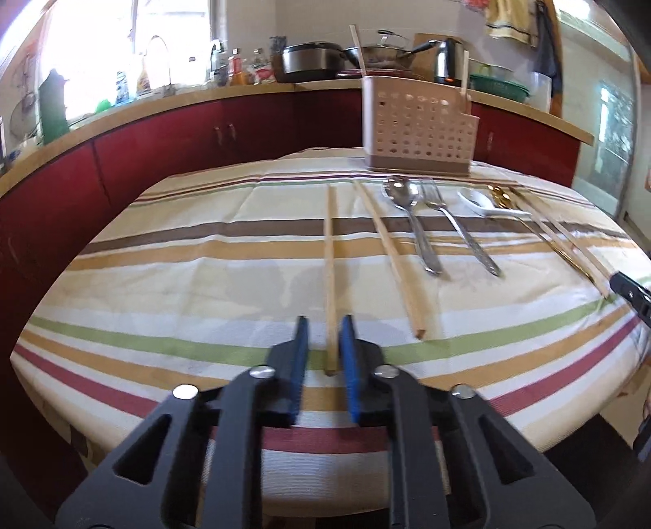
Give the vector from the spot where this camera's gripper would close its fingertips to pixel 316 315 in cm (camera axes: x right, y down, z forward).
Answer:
(-0.5, -0.5, 1.1)

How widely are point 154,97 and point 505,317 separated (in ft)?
4.69

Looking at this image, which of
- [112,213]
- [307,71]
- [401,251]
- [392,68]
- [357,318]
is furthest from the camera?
[307,71]

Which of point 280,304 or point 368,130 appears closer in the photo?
point 280,304

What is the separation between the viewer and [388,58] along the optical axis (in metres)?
0.75

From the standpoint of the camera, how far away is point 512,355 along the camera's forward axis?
0.11 m

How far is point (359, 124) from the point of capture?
0.81 meters

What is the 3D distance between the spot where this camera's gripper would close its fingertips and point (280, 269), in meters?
0.06

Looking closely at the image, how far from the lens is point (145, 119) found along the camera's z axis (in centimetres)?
42.0

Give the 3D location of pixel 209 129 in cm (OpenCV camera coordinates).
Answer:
(-34.1, -39.0, 60.3)

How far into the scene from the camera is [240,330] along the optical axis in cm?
13.2

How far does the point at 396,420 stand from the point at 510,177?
1.736 feet

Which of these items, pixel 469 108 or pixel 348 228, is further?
pixel 469 108

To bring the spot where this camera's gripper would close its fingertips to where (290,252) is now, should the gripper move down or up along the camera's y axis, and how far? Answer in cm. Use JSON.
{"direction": "up", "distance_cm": 4.3}

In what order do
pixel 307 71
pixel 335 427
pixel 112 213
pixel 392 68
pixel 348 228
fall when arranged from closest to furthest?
pixel 335 427 < pixel 348 228 < pixel 112 213 < pixel 392 68 < pixel 307 71

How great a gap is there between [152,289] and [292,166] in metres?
0.29

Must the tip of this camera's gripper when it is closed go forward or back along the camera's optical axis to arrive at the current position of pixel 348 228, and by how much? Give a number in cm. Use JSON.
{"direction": "forward", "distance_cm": 8.4}

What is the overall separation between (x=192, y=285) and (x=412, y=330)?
0.15 meters

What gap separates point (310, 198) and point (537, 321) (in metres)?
0.24

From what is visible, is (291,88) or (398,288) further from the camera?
(291,88)

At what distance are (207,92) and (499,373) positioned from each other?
0.81m

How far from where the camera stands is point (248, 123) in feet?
2.36

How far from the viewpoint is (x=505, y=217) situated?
23.6 centimetres

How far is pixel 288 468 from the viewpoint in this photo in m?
0.07

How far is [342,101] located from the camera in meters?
0.79

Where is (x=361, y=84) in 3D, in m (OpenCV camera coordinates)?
(0.125, -0.618, 0.706)

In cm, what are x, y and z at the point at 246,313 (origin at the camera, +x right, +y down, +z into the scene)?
(-4.7, 3.0, 14.2)
